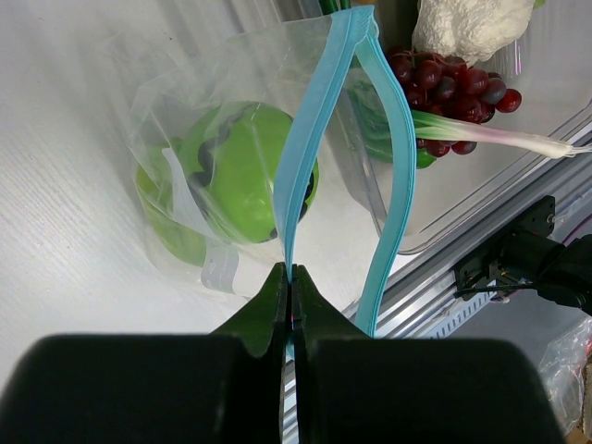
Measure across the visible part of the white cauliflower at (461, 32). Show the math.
Physical span ~ 8.9 cm
Opposite edges: (413, 32), (524, 32)
Apparent span = 524 - 413 = 111 px
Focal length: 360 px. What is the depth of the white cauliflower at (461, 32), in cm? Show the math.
Depth = focal length * physical span / apparent span = 360 * 8.9 / 111 = 28.9 cm
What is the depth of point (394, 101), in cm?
15.6
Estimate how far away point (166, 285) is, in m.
0.309
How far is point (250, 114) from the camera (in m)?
0.196
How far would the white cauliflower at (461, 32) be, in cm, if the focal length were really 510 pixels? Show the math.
Depth = focal length * physical span / apparent span = 510 * 8.9 / 111 = 40.9 cm
